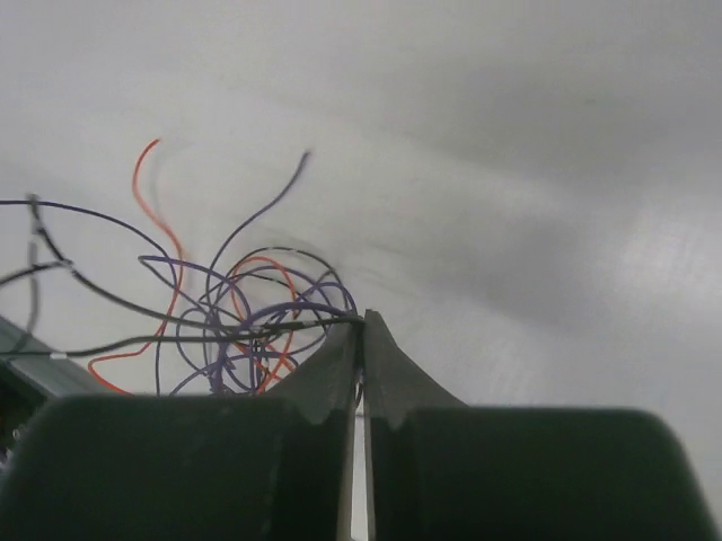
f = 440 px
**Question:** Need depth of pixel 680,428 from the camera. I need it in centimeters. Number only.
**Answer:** 17.8

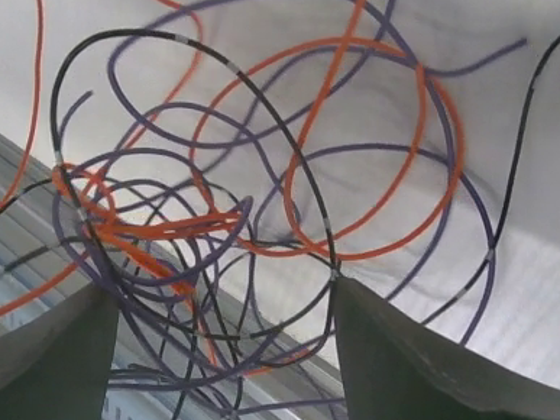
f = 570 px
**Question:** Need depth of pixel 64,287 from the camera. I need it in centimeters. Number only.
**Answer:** 32.9

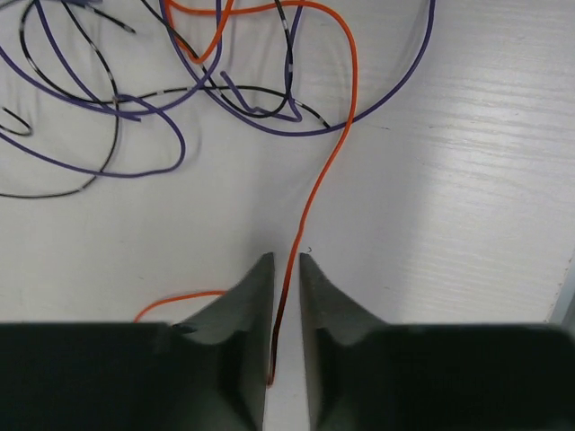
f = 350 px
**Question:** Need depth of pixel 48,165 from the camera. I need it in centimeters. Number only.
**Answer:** 17.5

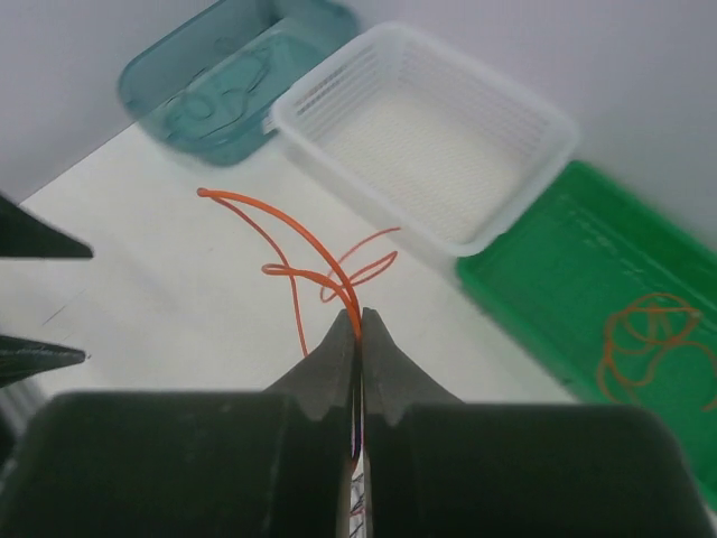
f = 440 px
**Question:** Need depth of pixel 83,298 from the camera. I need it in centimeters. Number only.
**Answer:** 59.4

